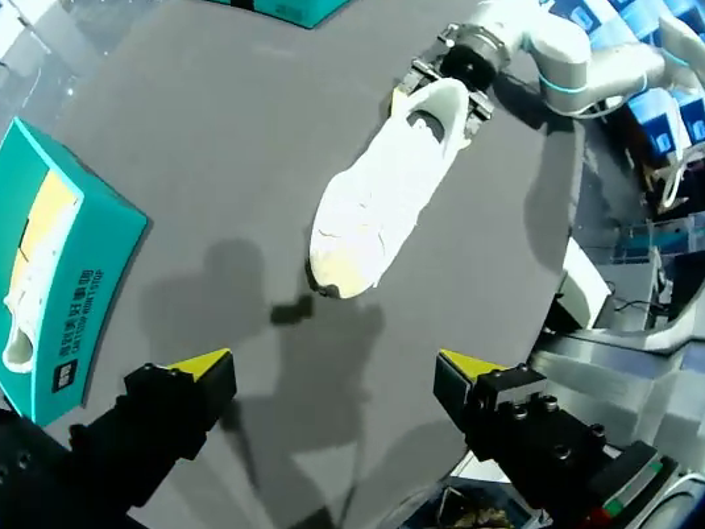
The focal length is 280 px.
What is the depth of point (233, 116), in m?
0.335
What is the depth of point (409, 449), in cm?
34.7
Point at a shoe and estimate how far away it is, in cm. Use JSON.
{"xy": [377, 197], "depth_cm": 27.9}
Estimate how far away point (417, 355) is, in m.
0.357
